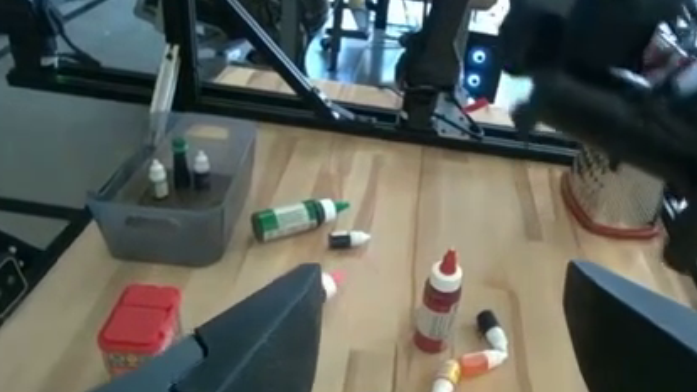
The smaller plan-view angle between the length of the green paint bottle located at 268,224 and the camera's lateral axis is 27 deg.
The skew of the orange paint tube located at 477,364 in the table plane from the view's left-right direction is 14 deg.
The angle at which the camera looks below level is 36 deg.
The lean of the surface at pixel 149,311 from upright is 88 deg.
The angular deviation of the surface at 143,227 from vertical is 6 deg.
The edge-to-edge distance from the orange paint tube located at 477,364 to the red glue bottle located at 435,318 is 2.0 cm.
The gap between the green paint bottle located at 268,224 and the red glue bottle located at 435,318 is 18.5 cm.
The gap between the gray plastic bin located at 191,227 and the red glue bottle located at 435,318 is 21.0 cm.
